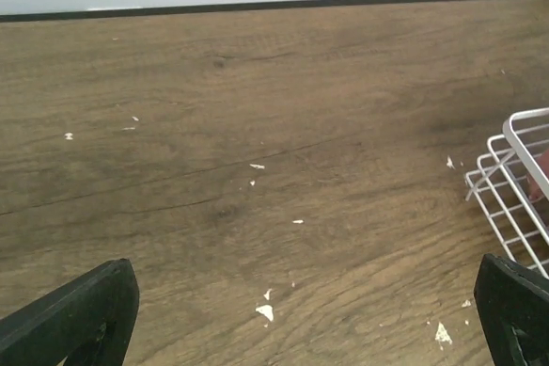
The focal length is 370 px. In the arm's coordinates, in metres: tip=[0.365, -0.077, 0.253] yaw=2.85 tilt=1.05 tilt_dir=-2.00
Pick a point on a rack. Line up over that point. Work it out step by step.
Rack: pixel (525, 227)
Where the gripper would land: (239, 358)
Error right in the image ≈ 0.311 m
Error up in the image ≈ 0.132 m
Image right, in the arm's axes = (cos(yaw), sin(yaw)) = (cos(2.85), sin(2.85)) = (-0.958, 0.287)
Image up, in the arm's axes = (-sin(yaw), cos(yaw)) = (-0.287, -0.958)
Move = error right × image right + error up × image up = 0.311 × (-0.958, 0.287) + 0.132 × (-0.287, -0.958) = (-0.336, -0.037) m
New position = tip + move = (0.365, -0.077) + (-0.336, -0.037) = (0.029, -0.114) m
Distance to move = √((-0.336)² + (-0.037)²) = 0.338 m
Already lined up (within 0.02 m)? 0.338 ≥ 0.02, so no
